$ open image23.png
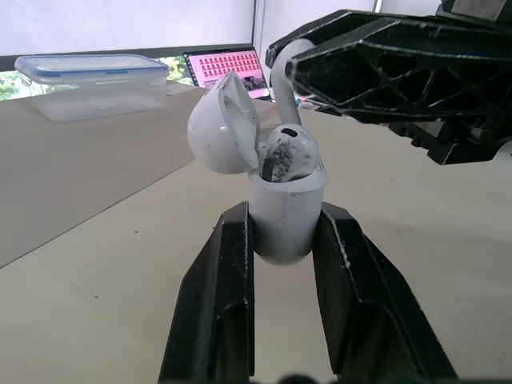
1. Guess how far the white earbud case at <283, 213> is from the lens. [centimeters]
8
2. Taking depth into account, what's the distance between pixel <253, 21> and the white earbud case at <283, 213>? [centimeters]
138
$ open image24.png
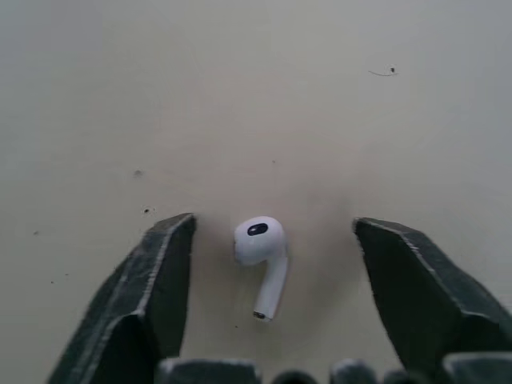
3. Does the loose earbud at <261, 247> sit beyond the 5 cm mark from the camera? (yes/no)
Yes.
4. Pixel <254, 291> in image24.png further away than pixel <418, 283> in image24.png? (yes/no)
Yes.
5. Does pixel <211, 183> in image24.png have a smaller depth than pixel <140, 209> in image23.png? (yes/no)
Yes.
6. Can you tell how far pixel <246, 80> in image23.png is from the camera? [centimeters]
111
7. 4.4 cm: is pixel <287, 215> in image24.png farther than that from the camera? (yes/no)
Yes.
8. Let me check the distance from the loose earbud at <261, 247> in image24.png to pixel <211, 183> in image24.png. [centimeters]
3
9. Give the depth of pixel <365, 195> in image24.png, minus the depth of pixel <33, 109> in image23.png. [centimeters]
-37
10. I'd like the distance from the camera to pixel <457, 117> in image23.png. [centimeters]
10
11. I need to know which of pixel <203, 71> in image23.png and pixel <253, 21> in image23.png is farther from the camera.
pixel <253, 21> in image23.png
